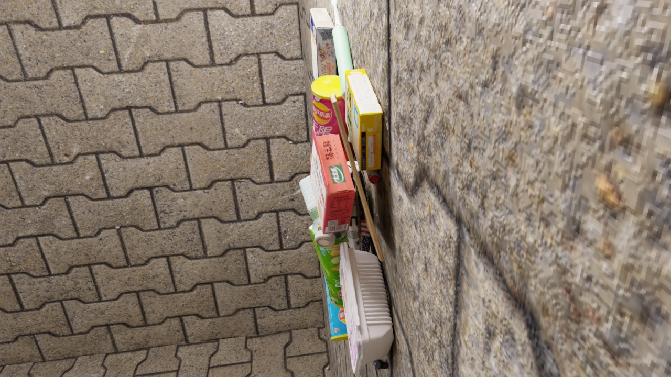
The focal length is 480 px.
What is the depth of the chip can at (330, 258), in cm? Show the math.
Edge pixels: (316, 220), (342, 307)
Physical span across the line of sight ≈ 17.2 cm
Span in pixels = √((342 − 316)² + (307 − 220)²) = 91 px
Depth = focal length × physical span ÷ span in pixels = 480 × 17.2 ÷ 91 = 90.7 cm
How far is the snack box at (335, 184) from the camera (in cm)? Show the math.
Edge pixels: (322, 135), (343, 231)
Physical span across the line of sight ≈ 14.7 cm
Span in pixels = √((343 − 322)² + (231 − 135)²) = 98 px
Depth = focal length × physical span ÷ span in pixels = 480 × 14.7 ÷ 98 = 72.0 cm
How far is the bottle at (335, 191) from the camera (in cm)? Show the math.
Edge pixels: (324, 135), (342, 232)
Physical span across the line of sight ≈ 17.2 cm
Span in pixels = √((342 − 324)² + (232 − 135)²) = 99 px
Depth = focal length × physical span ÷ span in pixels = 480 × 17.2 ÷ 99 = 83.4 cm
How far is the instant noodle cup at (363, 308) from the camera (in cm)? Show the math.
Edge pixels: (341, 243), (358, 371)
Physical span across the line of sight ≈ 19.7 cm
Span in pixels = √((358 − 341)² + (371 − 243)²) = 129 px
Depth = focal length × physical span ÷ span in pixels = 480 × 19.7 ÷ 129 = 73.3 cm
